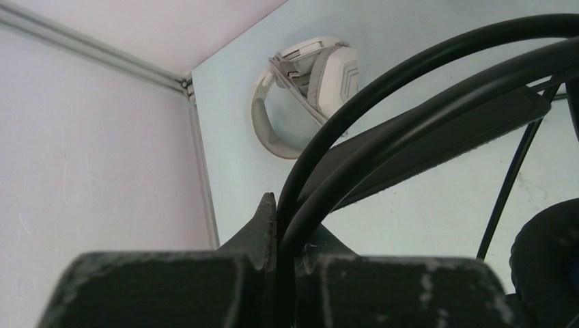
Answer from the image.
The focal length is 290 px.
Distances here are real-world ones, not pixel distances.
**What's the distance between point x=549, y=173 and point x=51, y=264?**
approx. 66.0 cm

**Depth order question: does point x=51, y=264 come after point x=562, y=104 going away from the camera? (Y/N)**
Y

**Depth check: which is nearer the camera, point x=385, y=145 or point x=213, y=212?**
point x=385, y=145

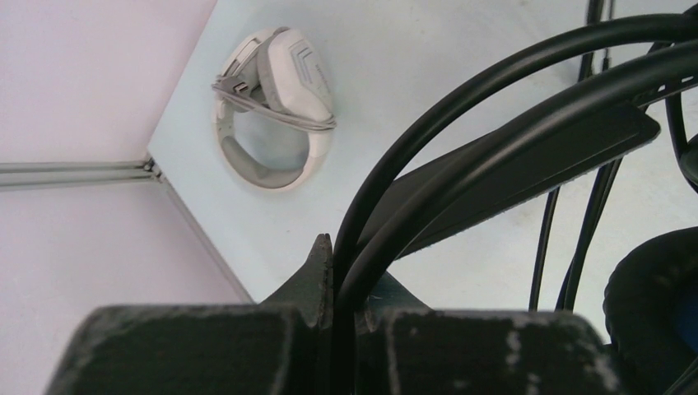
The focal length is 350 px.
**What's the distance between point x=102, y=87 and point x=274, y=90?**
approx. 33.9 cm

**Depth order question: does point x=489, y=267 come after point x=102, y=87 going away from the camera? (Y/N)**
N

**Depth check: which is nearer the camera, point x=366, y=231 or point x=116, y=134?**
point x=366, y=231

